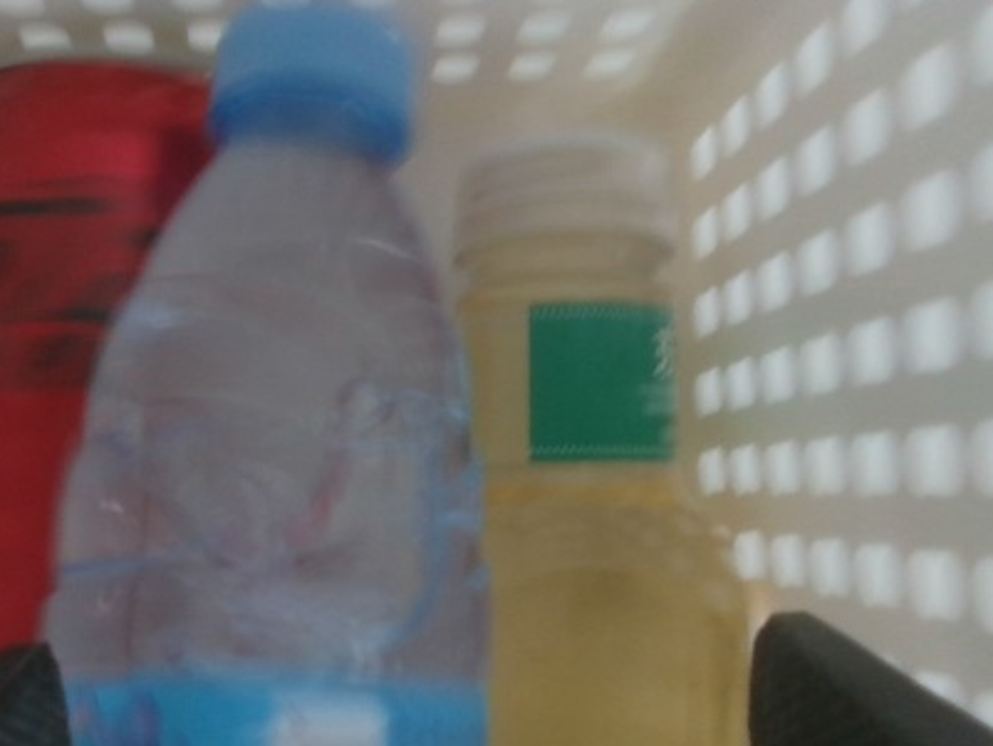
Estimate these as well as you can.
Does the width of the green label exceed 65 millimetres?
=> Nope.
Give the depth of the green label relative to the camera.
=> 193 millimetres.
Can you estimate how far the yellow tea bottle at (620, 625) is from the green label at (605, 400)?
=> 38 millimetres.
